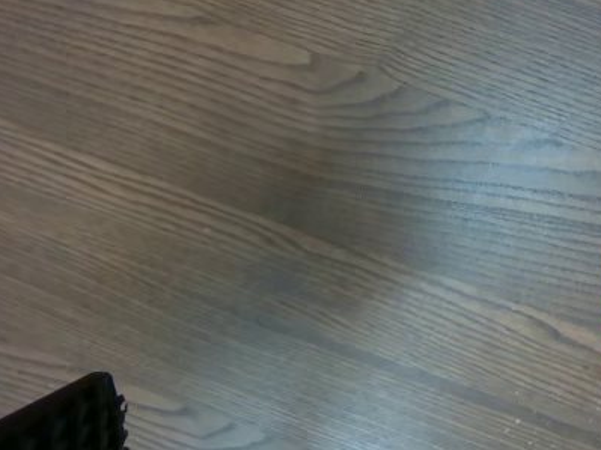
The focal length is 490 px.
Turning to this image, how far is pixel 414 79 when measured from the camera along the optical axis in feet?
1.104

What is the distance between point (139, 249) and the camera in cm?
38.5

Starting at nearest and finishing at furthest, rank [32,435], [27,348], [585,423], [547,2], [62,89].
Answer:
[32,435] < [547,2] < [585,423] < [62,89] < [27,348]

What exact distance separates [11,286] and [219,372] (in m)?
0.177

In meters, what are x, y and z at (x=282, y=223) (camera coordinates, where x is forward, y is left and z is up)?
(0.364, 0.012, 0.001)

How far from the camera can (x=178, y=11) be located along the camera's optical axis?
0.361 m

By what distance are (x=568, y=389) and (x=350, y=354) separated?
16.4cm

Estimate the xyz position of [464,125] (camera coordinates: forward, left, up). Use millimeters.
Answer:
(333, -116, 70)

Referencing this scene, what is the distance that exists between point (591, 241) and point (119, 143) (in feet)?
1.148

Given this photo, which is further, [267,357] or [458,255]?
[267,357]

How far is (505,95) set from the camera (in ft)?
1.071

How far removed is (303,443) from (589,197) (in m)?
0.281

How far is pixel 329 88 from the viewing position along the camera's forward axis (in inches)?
13.68

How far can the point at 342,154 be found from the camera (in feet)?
1.150

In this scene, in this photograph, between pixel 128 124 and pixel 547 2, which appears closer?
pixel 547 2

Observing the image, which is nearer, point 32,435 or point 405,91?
point 32,435

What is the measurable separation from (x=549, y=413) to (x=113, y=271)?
13.61 inches

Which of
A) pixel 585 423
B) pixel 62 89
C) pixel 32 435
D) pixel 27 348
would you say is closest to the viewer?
pixel 32 435

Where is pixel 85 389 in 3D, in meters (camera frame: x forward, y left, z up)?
(0.090, 0.037, -0.029)

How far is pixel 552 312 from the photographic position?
13.20 inches

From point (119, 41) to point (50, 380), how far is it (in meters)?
0.269

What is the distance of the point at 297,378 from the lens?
0.374 m

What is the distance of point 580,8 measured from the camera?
1.023 feet
